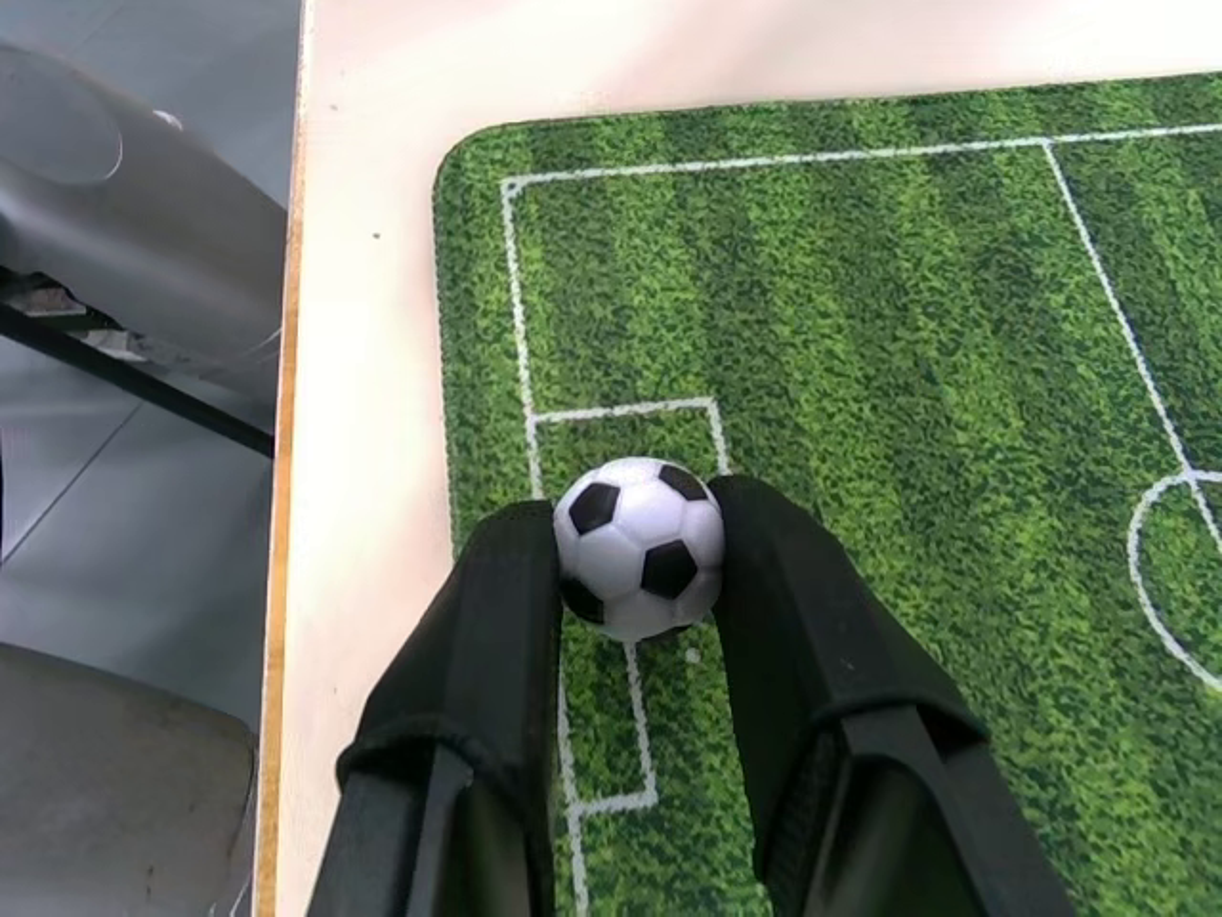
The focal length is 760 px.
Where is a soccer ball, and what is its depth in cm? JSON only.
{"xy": [640, 545], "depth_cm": 8.6}
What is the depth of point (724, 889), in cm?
10.0
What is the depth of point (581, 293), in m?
0.135
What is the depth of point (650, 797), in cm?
10.4
